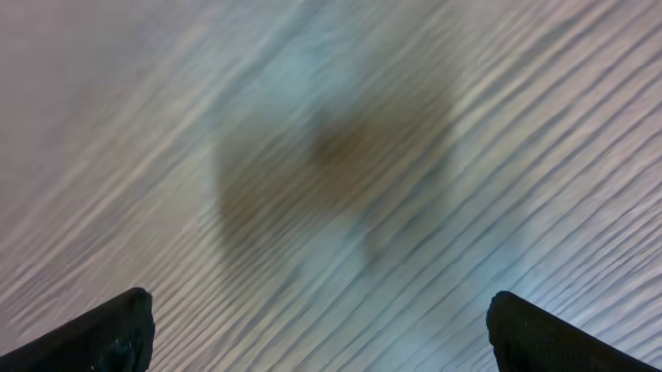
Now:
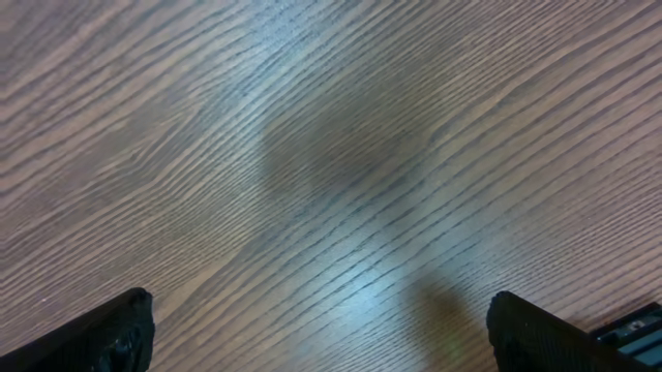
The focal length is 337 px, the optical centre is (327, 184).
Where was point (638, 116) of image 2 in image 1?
out of view
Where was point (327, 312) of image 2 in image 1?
out of view
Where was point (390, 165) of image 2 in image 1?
out of view
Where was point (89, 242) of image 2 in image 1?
out of view
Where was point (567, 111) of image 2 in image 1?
out of view
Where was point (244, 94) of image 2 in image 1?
out of view
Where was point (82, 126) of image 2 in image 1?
out of view
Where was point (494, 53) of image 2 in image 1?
out of view
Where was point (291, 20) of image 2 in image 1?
out of view
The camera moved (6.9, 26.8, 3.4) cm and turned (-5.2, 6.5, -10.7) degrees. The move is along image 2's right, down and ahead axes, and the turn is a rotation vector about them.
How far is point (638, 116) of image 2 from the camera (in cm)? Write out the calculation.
Same point in image 1: out of view, so can't triangulate
Depth by eye ≈ 20.6 cm
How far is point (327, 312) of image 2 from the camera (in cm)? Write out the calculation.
Same point in image 1: out of view, so can't triangulate
Depth by eye ≈ 24.6 cm
